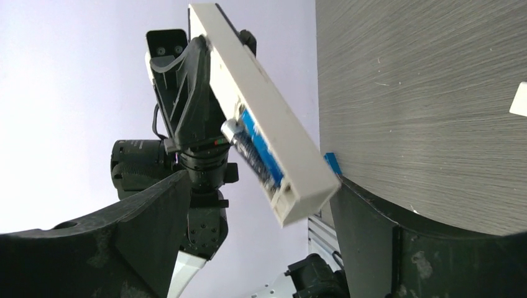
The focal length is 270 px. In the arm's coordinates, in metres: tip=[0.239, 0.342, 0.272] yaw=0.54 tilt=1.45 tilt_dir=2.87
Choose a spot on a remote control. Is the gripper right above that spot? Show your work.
Remote control: pixel (249, 81)
Going straight down, the gripper lands: right of the picture
Error right in the picture: about 0.009 m (as if seen from straight overhead; perspective puts the point's pixel left of the landing spot)
Error up in the picture: about 0.053 m
Picture right, in the arm's axes = (cos(yaw), sin(yaw)) = (cos(0.54), sin(0.54)) = (0.858, 0.514)
Picture up, in the arm's axes = (-sin(yaw), cos(yaw)) = (-0.514, 0.858)
Move = error right * picture right + error up * picture up = 0.009 * (0.858, 0.514) + 0.053 * (-0.514, 0.858) = (-0.020, 0.050) m
Target = tip + move = (0.239, 0.342) + (-0.020, 0.050) = (0.219, 0.392) m
Distance to move = sqrt((-0.020)^2 + 0.050^2) = 0.054 m
Lined up (within 0.02 m)? 0.054 >= 0.02, so no
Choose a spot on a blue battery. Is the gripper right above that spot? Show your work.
Blue battery: pixel (256, 143)
Going straight down, the gripper lands: right of the picture
Error right in the picture: about 0.024 m (as if seen from straight overhead; perspective puts the point's pixel left of the landing spot)
Error up in the picture: about 0.022 m
Picture right, in the arm's axes = (cos(yaw), sin(yaw)) = (cos(0.54), sin(0.54)) = (0.858, 0.514)
Picture up, in the arm's axes = (-sin(yaw), cos(yaw)) = (-0.514, 0.858)
Move = error right * picture right + error up * picture up = 0.024 * (0.858, 0.514) + 0.022 * (-0.514, 0.858) = (0.009, 0.031) m
Target = tip + move = (0.239, 0.342) + (0.009, 0.031) = (0.248, 0.373) m
Distance to move = sqrt(0.009^2 + 0.031^2) = 0.032 m
Lined up (within 0.02 m)? 0.032 >= 0.02, so no
